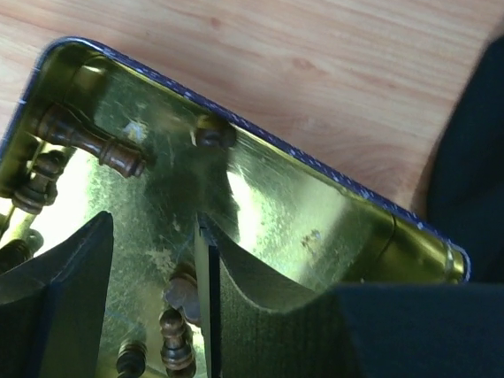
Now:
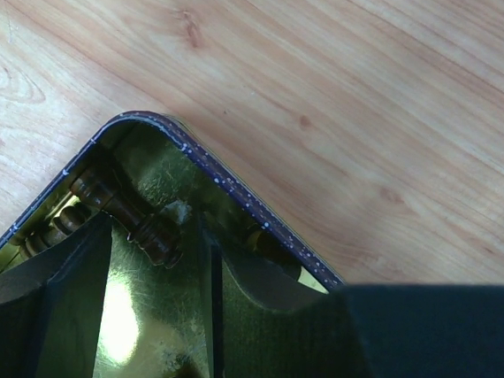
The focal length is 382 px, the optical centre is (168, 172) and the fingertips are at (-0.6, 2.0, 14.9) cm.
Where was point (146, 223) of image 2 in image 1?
[107, 145]
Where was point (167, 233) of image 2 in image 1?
[128, 150]
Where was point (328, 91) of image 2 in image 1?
out of view
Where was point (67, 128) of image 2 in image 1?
[21, 87]
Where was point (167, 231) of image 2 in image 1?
[128, 149]
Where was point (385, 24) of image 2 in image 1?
out of view
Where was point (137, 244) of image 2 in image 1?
[107, 167]
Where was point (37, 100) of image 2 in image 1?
out of view
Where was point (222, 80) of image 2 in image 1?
[137, 7]
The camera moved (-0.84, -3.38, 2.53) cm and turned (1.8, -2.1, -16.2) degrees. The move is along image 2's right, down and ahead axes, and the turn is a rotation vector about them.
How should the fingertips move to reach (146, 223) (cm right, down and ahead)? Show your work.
In image 1: (107, 145)
Lens distortion: small
Corrected for the turn = (107, 145) rotated by (-1.8, 2.1, 16.2) degrees = (129, 143)
Shift in y = 143 - 223 = -80 px
Pixels from centre = 143 - 172 = -29 px
Depth = (focal length * move down - pixels from centre * move ahead) / shift = (382 * (-3.38) - (-29) * 2.53) / (-80) = (-1291.16 - (-73.37)) / (-80) = -1217.79 / (-80) = 15.2 cm
Right of the camera = (x - centre x) * depth / focal length = (146 - 168) * 15.2 / 382 = -0.9 cm
Down from the camera = (y - centre y) * depth / focal length = (223 - 172) * 15.2 / 382 = 2.0 cm
From the fingertips = (right, down, depth) - fingertips = (-0.9, 2.0, 15.2) - (-0.6, 2.0, 14.9) = (-0.3, 0.0, 0.3) cm
Between the fingers? yes
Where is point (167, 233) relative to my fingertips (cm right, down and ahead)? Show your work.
In image 1: (128, 150)
Lens distortion: small
Corrected for the turn = (128, 150) rotated by (-1.8, 2.1, 16.2) degrees = (148, 154)
Shift in y = 154 - 233 = -79 px
Pixels from centre = 154 - 172 = -18 px
Depth = (focal length * move down - pixels from centre * move ahead) / shift = (382 * (-3.38) - (-18) * 2.53) / (-79) = (-1291.16 - (-45.54)) / (-79) = -1245.62 / (-79) = 15.8 cm
Right of the camera = (x - centre x) * depth / focal length = (167 - 168) * 15.8 / 382 = 0.0 cm
Down from the camera = (y - centre y) * depth / focal length = (233 - 172) * 15.8 / 382 = 2.5 cm
From the fingertips = (right, down, depth) - fingertips = (0.0, 2.5, 15.8) - (-0.6, 2.0, 14.9) = (0.6, 0.5, 0.9) cm
Between the fingers? yes
